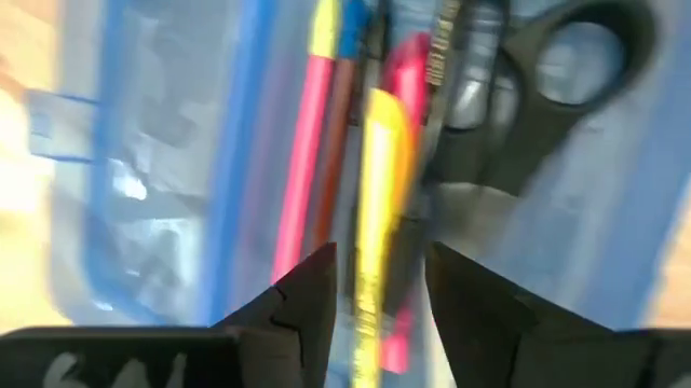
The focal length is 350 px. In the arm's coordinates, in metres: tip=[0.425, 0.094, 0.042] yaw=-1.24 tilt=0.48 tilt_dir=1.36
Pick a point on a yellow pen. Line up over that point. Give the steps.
Yellow pen: at (377, 184)
Going straight down, the gripper lands at: (394, 245)
Offset right in the picture ≈ -0.006 m
Offset up in the picture ≈ 0.021 m
Picture right, in the arm's axes = (cos(yaw), sin(yaw)) = (cos(-1.24), sin(-1.24)) = (0.325, -0.946)
Picture up, in the arm's axes = (-sin(yaw), cos(yaw)) = (0.946, 0.325)
Move = offset right * picture right + offset up * picture up = -0.006 * (0.325, -0.946) + 0.021 * (0.946, 0.325) = (0.018, 0.013) m
Goal = tip + move = (0.425, 0.094) + (0.018, 0.013) = (0.443, 0.107) m
Distance to move = sqrt(0.018^2 + 0.013^2) = 0.022 m
Already lined up (within 0.02 m)? 0.022 >= 0.02, so no
